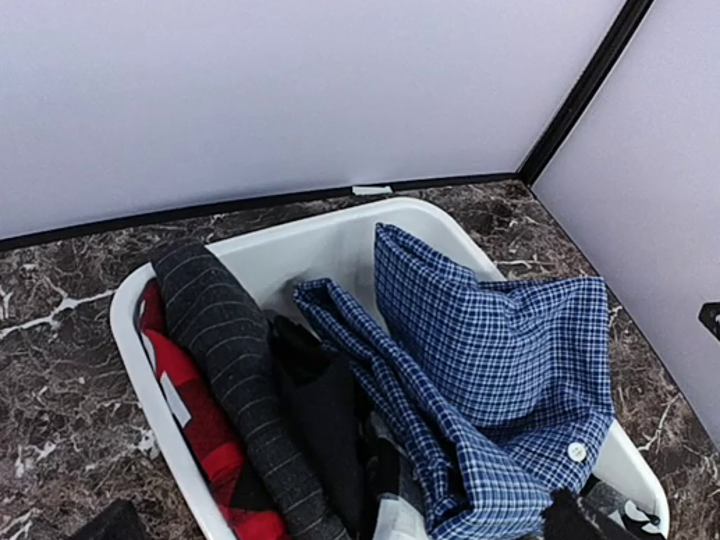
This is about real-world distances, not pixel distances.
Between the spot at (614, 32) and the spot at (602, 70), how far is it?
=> 72 millimetres.
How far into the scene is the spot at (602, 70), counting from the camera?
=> 707 millimetres.
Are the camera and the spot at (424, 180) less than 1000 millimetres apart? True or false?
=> True.
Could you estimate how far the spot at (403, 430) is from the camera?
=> 237 millimetres.
